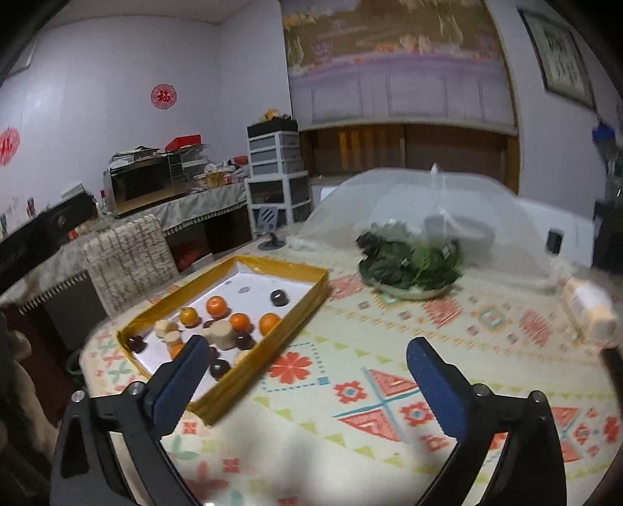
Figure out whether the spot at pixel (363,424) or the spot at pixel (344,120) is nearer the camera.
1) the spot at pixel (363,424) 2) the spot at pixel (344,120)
1
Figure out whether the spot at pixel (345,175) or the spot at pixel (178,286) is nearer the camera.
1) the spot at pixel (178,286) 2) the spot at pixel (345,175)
1
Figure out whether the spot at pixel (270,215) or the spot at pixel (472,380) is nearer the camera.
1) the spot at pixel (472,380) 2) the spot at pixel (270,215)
1
